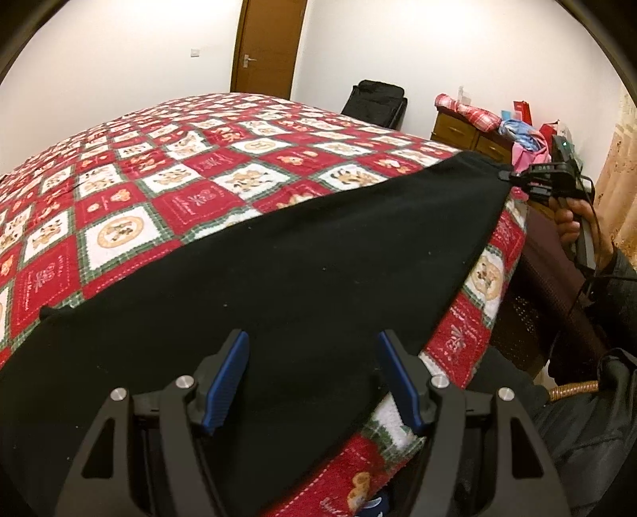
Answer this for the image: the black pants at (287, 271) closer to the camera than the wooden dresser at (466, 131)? yes
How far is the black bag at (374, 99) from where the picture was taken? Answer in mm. 1881 millimetres
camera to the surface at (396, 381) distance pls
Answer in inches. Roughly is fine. 3 inches
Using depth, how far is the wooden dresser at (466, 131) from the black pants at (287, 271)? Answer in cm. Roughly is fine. 174 centimetres
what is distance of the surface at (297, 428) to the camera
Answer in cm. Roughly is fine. 11 centimetres
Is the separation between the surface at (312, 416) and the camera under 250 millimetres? yes
